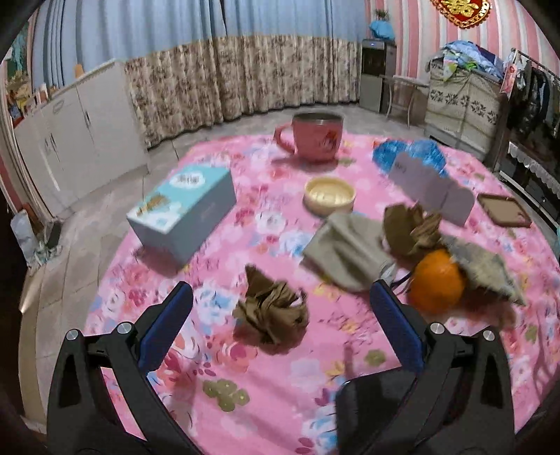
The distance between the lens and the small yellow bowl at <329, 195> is 250 millimetres.
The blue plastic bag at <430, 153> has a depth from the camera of 250 millimetres.
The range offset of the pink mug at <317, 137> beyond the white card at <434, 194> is 65 millimetres.
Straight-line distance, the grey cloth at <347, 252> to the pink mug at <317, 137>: 183 millimetres.
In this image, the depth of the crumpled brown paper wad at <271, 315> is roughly 121 millimetres.
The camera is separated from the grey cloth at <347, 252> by 170 millimetres.
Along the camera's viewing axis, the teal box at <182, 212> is 179 millimetres out.
